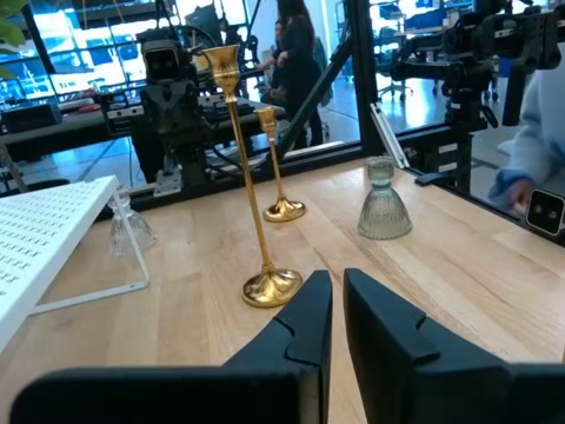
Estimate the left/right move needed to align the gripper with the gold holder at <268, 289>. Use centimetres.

Around 4.1 centimetres to the left.

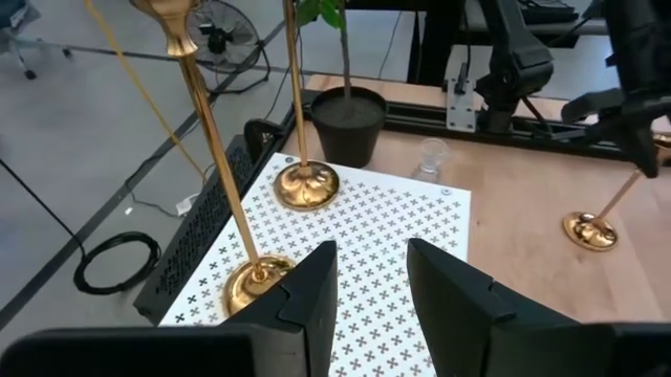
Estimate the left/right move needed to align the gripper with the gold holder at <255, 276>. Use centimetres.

Around 7.5 centimetres to the left.

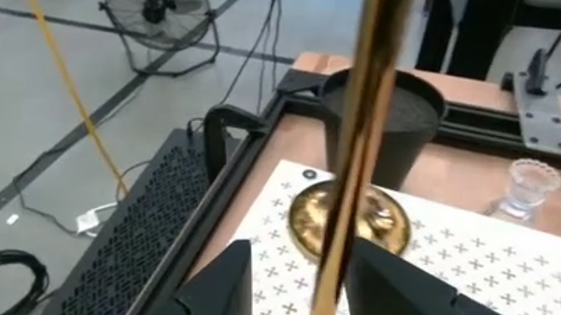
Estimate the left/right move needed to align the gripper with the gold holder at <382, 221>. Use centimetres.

Around 5.9 centimetres to the right.

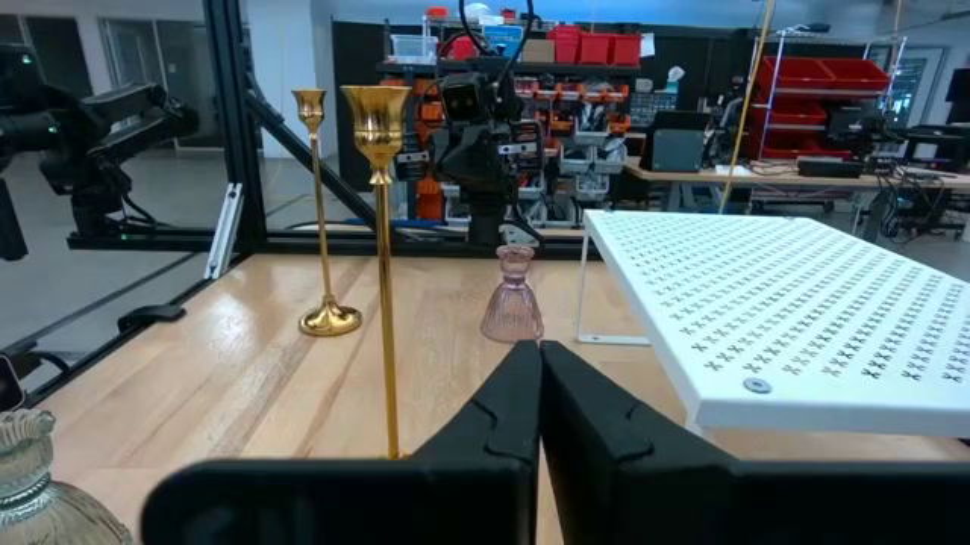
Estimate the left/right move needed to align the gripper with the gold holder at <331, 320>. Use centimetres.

Around 17.7 centimetres to the left.

